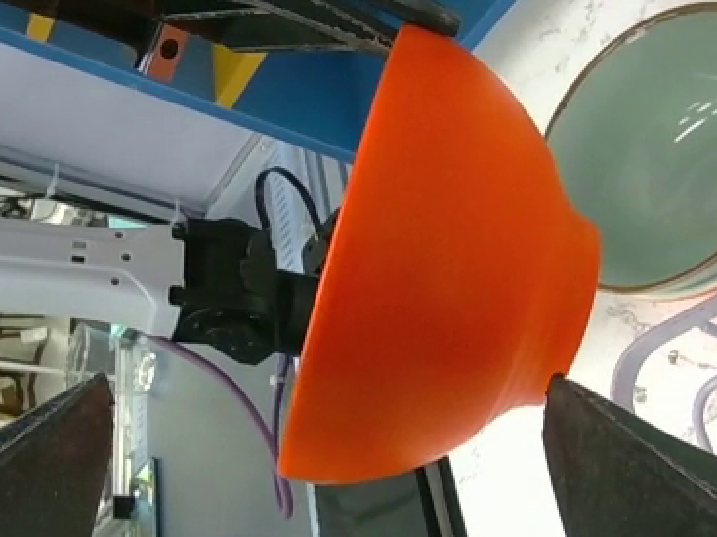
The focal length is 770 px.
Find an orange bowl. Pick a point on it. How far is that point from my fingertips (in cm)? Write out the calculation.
Where the fingertips would meet: pixel (326, 397), depth: about 14.9 cm
Orange bowl: pixel (463, 260), depth: about 14.1 cm
Forward = object depth - fingertip depth = 14.1 - 14.9 = -0.8 cm
Right of the fingertips: about 2.5 cm
Down from the fingertips: about -2.6 cm
Straight-line distance = sqrt(forward^2 + right^2 + down^2) = sqrt((-0.8)^2 + 2.5^2 + (-2.6)^2) = 3.7 cm
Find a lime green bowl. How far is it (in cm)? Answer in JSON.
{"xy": [680, 133], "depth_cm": 33.6}
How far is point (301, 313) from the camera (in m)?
0.547
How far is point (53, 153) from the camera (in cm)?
82.3
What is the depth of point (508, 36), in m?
0.513
